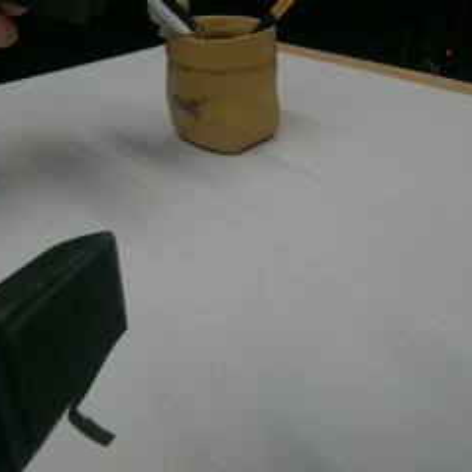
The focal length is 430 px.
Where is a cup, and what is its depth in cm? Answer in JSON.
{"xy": [225, 83], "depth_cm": 27.4}
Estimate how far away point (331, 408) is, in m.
0.15
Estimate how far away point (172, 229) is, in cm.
23.3
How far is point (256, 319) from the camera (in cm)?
18.2
